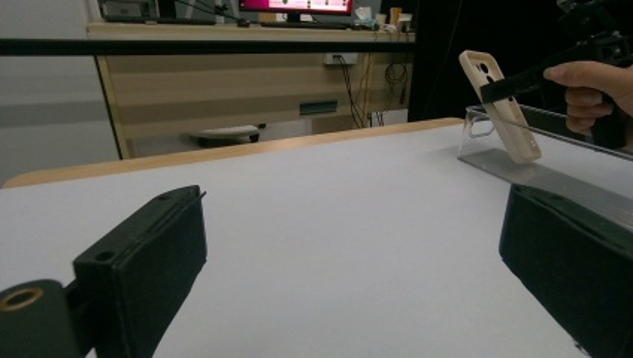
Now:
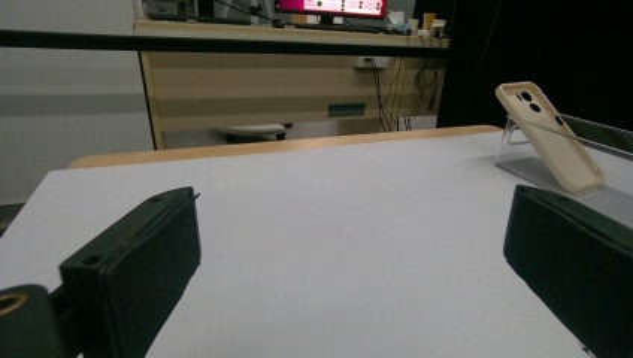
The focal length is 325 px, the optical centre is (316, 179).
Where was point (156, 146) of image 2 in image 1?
[121, 156]
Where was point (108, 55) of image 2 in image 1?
[61, 62]
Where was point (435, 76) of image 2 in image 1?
[404, 70]
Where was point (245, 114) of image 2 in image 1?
[214, 116]
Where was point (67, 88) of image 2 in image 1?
[17, 98]
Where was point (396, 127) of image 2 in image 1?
[369, 123]
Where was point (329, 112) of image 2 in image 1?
[301, 111]
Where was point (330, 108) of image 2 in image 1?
[302, 106]
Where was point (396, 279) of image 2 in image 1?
[351, 288]
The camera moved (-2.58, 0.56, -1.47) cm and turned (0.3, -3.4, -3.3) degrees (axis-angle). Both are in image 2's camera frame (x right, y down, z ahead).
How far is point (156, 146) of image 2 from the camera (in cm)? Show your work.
Same point in image 1: (121, 156)
Lens distortion: small
With the camera's turn undone = (121, 156) rotated by (-0.3, 3.4, 3.3) degrees = (148, 148)
Disparity in x = 148 - 156 = -8 px, too small to triangulate
Depth by eye: about 136.9 cm
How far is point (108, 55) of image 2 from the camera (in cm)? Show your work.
Same point in image 1: (61, 62)
Lens distortion: small
With the camera's turn undone = (61, 62) rotated by (-0.3, 3.4, 3.3) degrees = (98, 56)
Disparity in x = 98 - 108 = -10 px
Pixels from centre = 98 - 316 = -218 px
Depth = (focal length * move right - pixels from centre * move ahead) / disparity = (325 * (-2.58) - (-218) * (-1.47)) / (-10) = (-838.5 - 320.46) / (-10) = -1158.96 / (-10) = 115.9 cm
